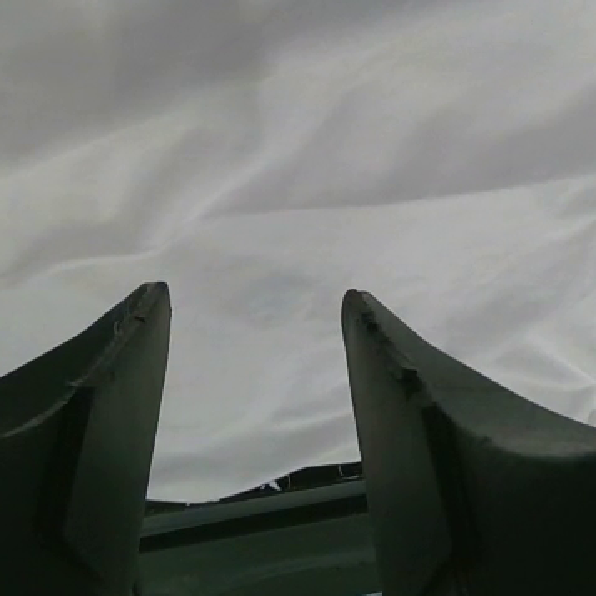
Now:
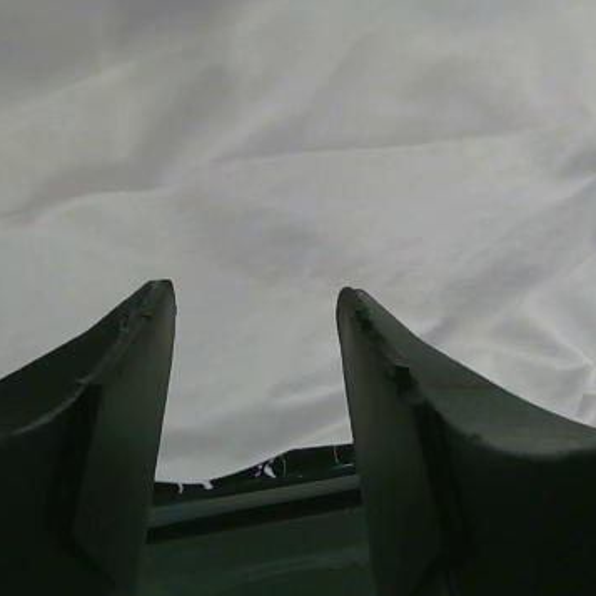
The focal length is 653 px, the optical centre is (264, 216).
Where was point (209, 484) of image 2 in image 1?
[216, 501]
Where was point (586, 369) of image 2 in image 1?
[593, 389]
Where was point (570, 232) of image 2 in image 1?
[574, 268]
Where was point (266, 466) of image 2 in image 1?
[271, 482]
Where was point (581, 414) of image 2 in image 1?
[592, 424]
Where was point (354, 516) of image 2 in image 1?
[361, 521]
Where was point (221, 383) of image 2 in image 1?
[221, 412]
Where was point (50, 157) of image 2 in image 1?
[35, 221]
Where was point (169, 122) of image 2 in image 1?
[153, 184]
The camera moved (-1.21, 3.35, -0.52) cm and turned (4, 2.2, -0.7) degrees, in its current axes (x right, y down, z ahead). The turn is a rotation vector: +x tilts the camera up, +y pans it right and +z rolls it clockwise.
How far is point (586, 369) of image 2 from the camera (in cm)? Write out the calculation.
Same point in image 1: (593, 389)
Lens distortion: small
Corrected for the turn = (593, 389) rotated by (-4, -2.2, 0.7) degrees = (566, 439)
Disparity in y = 439 - 369 = 70 px
Pixels from centre = 439 - 216 = 223 px
Depth = (focal length * move down - pixels from centre * move ahead) / disparity = (653 * 3.35 - 223 * (-0.52)) / 70 = (2187.55 - (-115.96)) / 70 = 2303.51 / 70 = 32.9 cm
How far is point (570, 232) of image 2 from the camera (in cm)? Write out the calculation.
Same point in image 1: (574, 268)
Lens distortion: small
Corrected for the turn = (574, 268) rotated by (-4, -2.2, 0.7) degrees = (545, 317)
Disparity in y = 317 - 232 = 85 px
Pixels from centre = 317 - 216 = 101 px
Depth = (focal length * move down - pixels from centre * move ahead) / disparity = (653 * 3.35 - 101 * (-0.52)) / 85 = (2187.55 - (-52.52)) / 85 = 2240.07 / 85 = 26.4 cm
